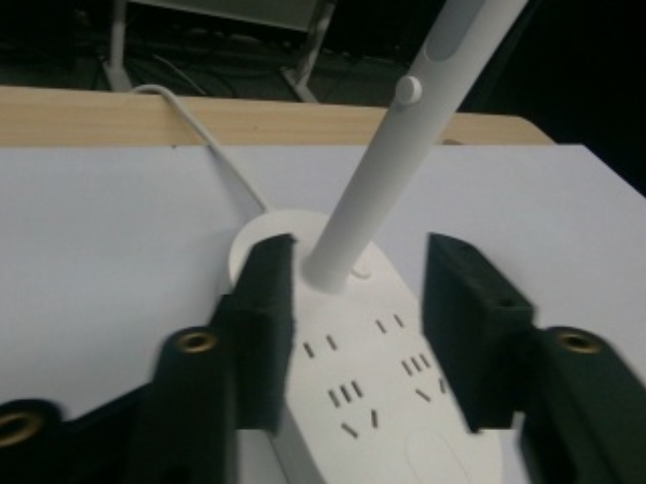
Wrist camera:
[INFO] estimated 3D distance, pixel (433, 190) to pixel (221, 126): 19.5 centimetres
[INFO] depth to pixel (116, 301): 21.3 centimetres
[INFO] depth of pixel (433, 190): 39.3 centimetres
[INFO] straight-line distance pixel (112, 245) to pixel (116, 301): 3.6 centimetres
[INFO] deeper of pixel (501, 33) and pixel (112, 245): Pixel (112, 245)
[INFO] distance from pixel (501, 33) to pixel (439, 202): 25.0 centimetres
